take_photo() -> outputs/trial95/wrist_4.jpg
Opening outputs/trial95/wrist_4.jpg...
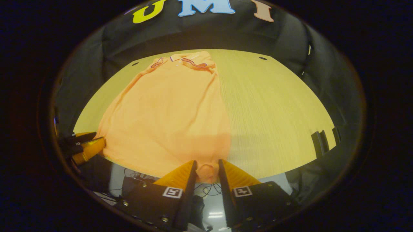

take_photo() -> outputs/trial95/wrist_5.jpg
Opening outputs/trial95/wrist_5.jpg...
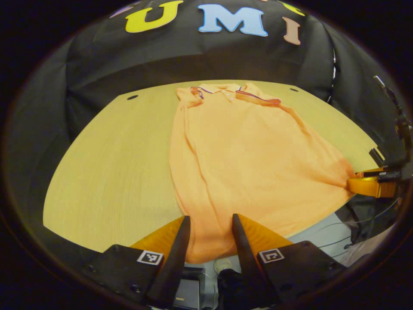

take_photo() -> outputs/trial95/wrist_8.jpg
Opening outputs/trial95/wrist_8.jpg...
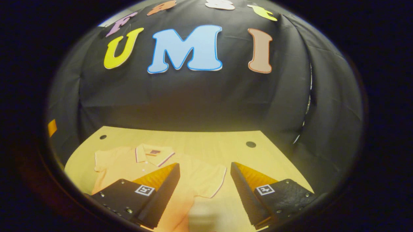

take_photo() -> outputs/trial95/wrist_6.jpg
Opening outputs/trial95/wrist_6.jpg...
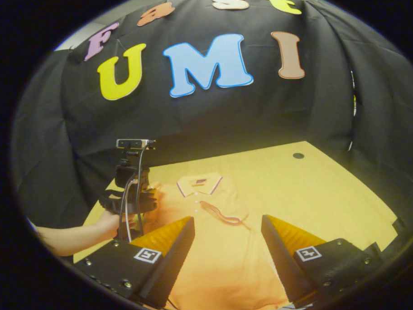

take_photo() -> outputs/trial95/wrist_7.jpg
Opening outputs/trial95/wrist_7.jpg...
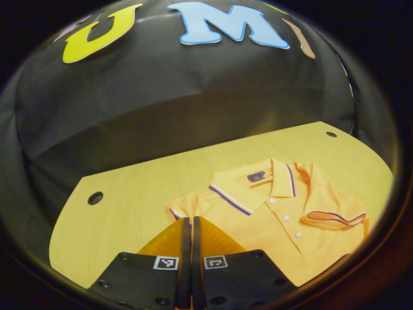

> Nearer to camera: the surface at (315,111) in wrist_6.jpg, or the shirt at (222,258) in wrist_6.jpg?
When the surface at (315,111) in wrist_6.jpg and the shirt at (222,258) in wrist_6.jpg are compared by distance to the camera, the closer is the shirt at (222,258) in wrist_6.jpg.
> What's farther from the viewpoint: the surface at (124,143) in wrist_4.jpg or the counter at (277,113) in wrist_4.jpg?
Depth comparison of the surface at (124,143) in wrist_4.jpg and the counter at (277,113) in wrist_4.jpg: the farther is the counter at (277,113) in wrist_4.jpg.
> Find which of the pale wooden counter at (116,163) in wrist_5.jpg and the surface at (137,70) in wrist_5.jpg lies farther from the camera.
Out of the pale wooden counter at (116,163) in wrist_5.jpg and the surface at (137,70) in wrist_5.jpg, the one further from the camera is the surface at (137,70) in wrist_5.jpg.
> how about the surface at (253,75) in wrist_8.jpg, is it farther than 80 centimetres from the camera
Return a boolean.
false
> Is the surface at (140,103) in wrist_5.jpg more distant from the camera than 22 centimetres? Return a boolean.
true
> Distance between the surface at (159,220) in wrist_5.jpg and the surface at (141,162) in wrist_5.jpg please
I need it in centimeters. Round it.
The Euclidean distance from the surface at (159,220) in wrist_5.jpg to the surface at (141,162) in wrist_5.jpg measures 12 centimetres.
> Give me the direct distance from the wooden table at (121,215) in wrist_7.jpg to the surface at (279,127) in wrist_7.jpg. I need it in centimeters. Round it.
The wooden table at (121,215) in wrist_7.jpg and the surface at (279,127) in wrist_7.jpg are 58 centimetres apart.
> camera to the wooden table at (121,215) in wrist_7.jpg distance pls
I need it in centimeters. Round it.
In camera coordinates, the wooden table at (121,215) in wrist_7.jpg has a depth of 22 centimetres.
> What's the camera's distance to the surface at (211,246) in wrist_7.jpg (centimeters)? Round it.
The scene depth at the surface at (211,246) in wrist_7.jpg is 8 centimetres.
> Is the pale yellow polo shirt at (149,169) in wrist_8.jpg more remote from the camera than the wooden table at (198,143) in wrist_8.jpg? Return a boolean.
false
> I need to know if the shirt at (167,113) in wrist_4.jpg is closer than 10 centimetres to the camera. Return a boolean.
false
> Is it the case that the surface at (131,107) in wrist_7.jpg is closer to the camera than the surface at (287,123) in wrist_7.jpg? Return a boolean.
true
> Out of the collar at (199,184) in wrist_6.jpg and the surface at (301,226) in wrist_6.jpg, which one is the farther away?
Ranking the collar at (199,184) in wrist_6.jpg and the surface at (301,226) in wrist_6.jpg by depth, the farther comes out as the collar at (199,184) in wrist_6.jpg.
